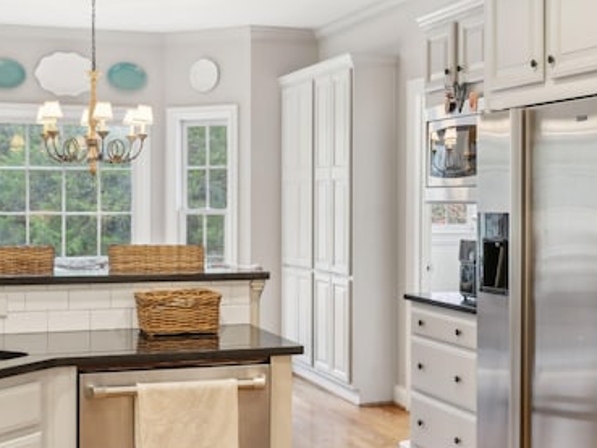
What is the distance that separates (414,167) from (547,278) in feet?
8.21

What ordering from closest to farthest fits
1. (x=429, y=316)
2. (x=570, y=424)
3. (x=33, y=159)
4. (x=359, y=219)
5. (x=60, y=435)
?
1. (x=60, y=435)
2. (x=570, y=424)
3. (x=429, y=316)
4. (x=359, y=219)
5. (x=33, y=159)

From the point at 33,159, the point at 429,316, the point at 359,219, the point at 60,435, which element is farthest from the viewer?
the point at 33,159

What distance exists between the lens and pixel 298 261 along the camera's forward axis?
7085 mm

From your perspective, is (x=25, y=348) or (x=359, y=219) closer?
(x=25, y=348)

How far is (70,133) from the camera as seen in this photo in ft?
25.6

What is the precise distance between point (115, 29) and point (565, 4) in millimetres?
4913

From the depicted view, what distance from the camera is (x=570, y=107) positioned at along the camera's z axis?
135 inches

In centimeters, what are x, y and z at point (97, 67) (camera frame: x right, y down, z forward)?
(-163, -128, 786)

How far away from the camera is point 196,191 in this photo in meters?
7.86

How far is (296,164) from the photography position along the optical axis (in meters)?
7.14

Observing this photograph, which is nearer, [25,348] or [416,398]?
[25,348]

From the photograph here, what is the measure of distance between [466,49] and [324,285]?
2.41 m

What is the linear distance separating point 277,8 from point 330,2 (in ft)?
1.48

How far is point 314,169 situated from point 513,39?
3077 millimetres

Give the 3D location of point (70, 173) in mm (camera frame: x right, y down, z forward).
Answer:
(-1843, -406, 7846)

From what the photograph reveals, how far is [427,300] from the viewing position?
15.0 ft

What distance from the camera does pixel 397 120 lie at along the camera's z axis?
20.6 ft

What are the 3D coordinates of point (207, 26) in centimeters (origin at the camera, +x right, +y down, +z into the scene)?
(-71, -155, 755)

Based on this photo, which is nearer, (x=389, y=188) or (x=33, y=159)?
(x=389, y=188)

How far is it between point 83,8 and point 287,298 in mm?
2574

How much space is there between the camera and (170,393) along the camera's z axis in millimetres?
2881

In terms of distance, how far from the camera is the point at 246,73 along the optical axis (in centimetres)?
752
